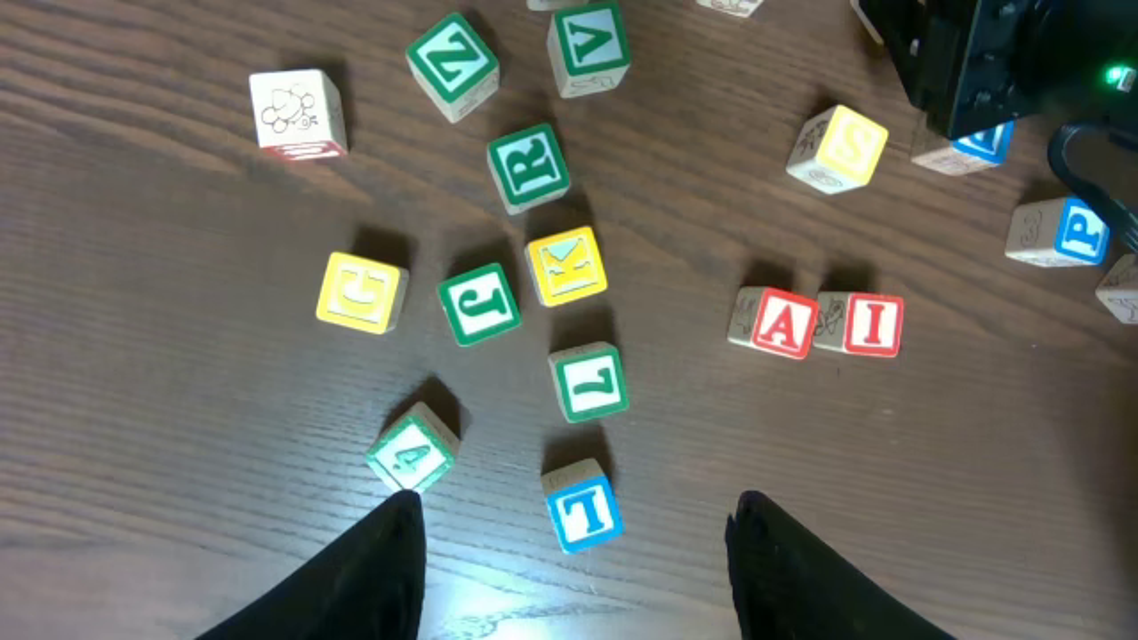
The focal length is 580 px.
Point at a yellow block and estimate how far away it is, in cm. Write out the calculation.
Location: (562, 256)
Edge pixels: (534, 276), (600, 257)
Size in pixels = √((600 - 534)² + (276 - 257)²) = 69 px
Actual size ≈ 3.1 cm
Depth = focal length × actual size / size in pixels = 580 × 3.1 / 69 = 26.1 cm
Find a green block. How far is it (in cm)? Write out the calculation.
Location: (480, 304)
Edge pixels: (466, 272), (492, 337)
Size in pixels = √((492 - 466)² + (337 - 272)²) = 70 px
Actual size ≈ 3.0 cm
Depth = focal length × actual size / size in pixels = 580 × 3.0 / 70 = 24.9 cm
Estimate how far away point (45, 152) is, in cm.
25.5
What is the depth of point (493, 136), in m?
0.28
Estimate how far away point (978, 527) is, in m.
0.33
